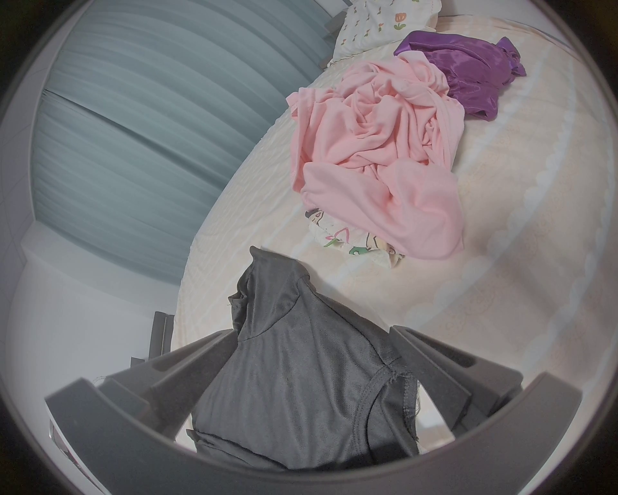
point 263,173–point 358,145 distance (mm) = 444
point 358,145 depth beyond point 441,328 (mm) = 38
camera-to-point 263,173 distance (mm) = 506
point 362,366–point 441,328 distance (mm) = 68
